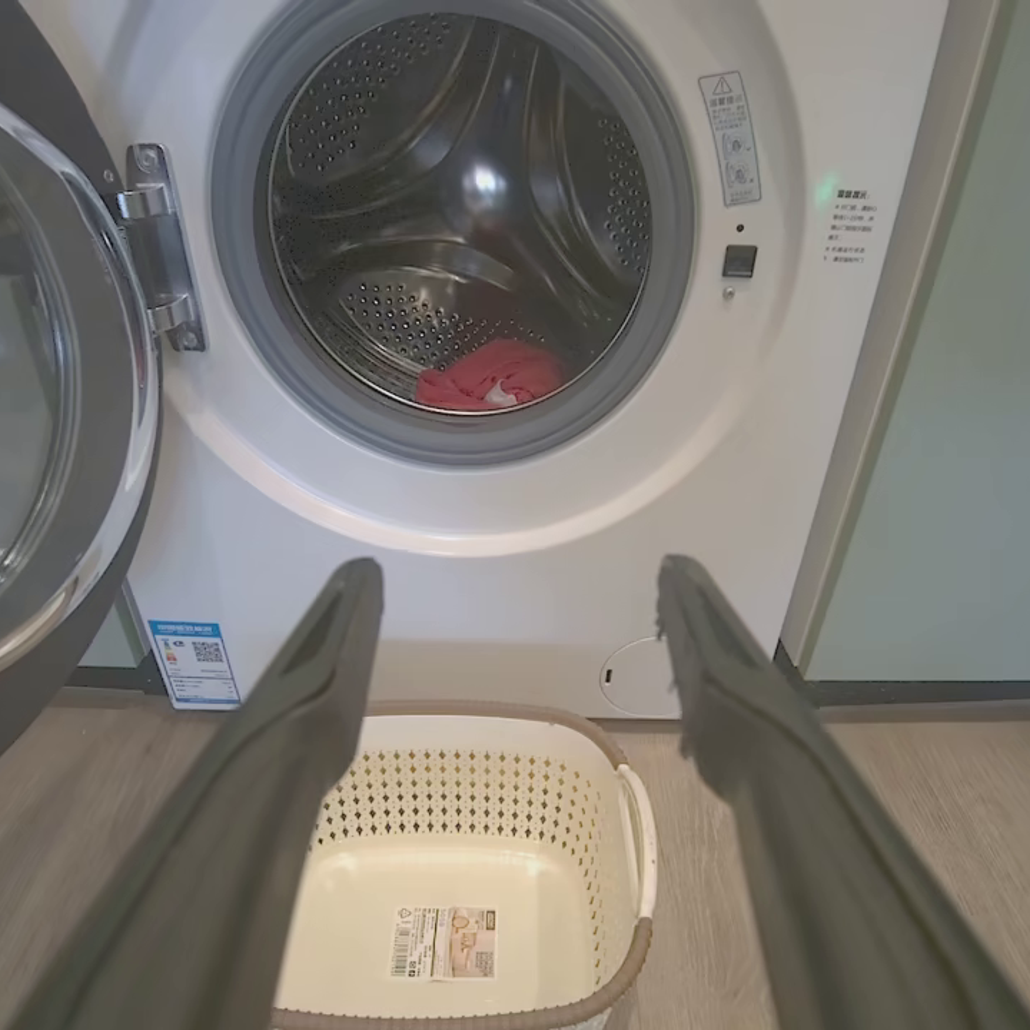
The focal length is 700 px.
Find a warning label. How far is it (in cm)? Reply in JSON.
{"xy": [730, 135], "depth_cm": 45.0}
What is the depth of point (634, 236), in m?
0.51
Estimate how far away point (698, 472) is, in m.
0.56
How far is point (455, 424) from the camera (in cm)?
57.3
